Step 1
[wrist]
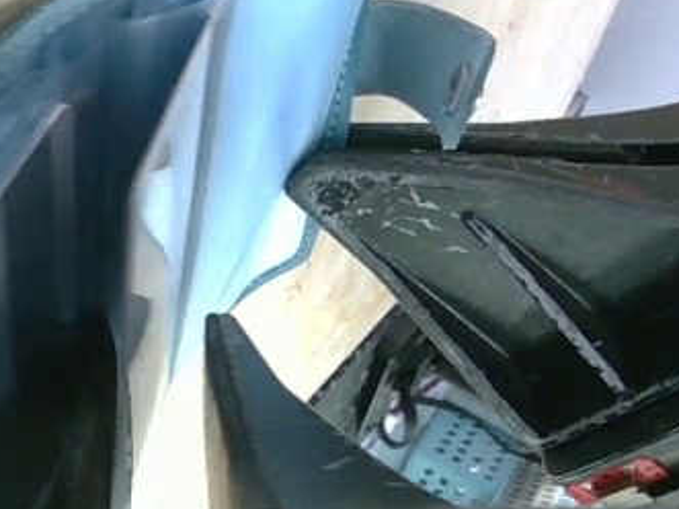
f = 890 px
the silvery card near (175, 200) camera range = 5.0 inches
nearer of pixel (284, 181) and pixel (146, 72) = pixel (146, 72)
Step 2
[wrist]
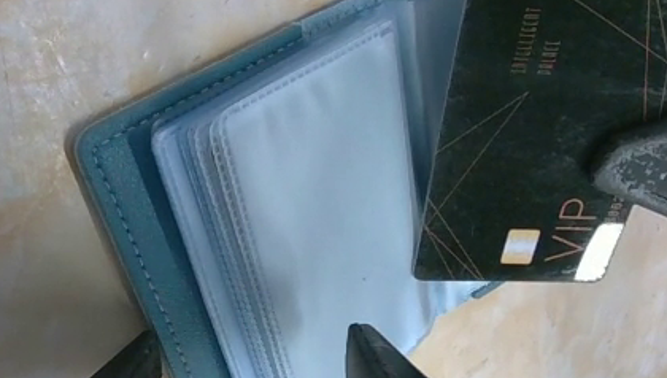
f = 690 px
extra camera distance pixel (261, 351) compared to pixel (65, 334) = 0.9 inches
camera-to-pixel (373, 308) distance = 7.0 inches
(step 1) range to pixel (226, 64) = 5.1 inches
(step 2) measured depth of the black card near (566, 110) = 6.8 inches
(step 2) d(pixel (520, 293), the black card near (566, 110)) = 4.2 inches
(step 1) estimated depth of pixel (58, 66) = 3.8 inches
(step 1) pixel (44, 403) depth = 3.9 inches
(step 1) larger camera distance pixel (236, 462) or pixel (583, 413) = pixel (583, 413)
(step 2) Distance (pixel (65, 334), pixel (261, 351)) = 1.8 inches
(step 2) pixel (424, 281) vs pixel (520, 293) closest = pixel (424, 281)
